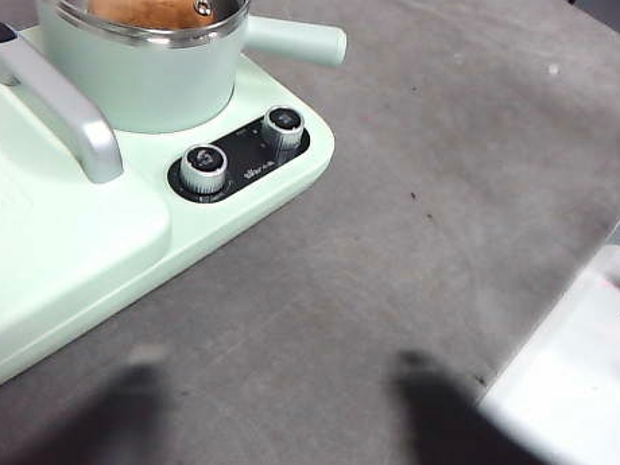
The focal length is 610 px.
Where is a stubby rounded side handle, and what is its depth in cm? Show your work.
Pixel: (307, 42)
Opposite edges: (247, 34), (345, 48)
Size in the image = √((345 - 247)² + (48 - 34)²) = 99 px
Actual size ≈ 7.9 cm
Distance from the camera = focal length × actual size / size in the image = 610 × 7.9 / 99 = 48.7 cm
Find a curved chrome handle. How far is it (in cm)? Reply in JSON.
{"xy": [8, 59], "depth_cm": 39.1}
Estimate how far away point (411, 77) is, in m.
0.695
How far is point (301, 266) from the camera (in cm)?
49.6
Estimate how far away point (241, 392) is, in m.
0.418
